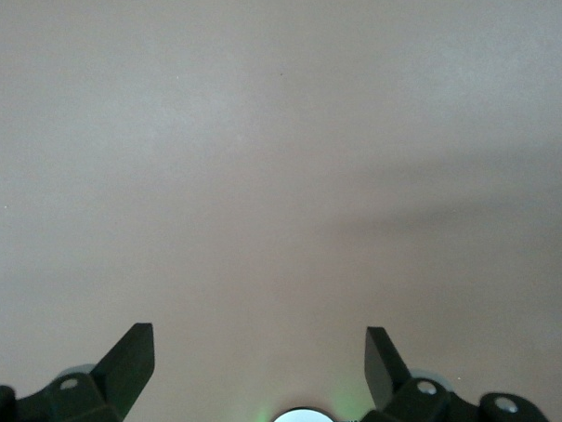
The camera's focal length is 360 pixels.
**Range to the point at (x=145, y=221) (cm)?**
62.6 centimeters.

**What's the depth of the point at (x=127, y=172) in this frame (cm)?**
60.8 centimeters.

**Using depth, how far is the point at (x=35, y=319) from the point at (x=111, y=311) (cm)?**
14.7 centimeters.

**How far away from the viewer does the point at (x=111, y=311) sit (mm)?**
665 millimeters.

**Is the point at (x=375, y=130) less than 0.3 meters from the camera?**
No.

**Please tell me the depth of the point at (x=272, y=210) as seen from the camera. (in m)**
0.613 meters.

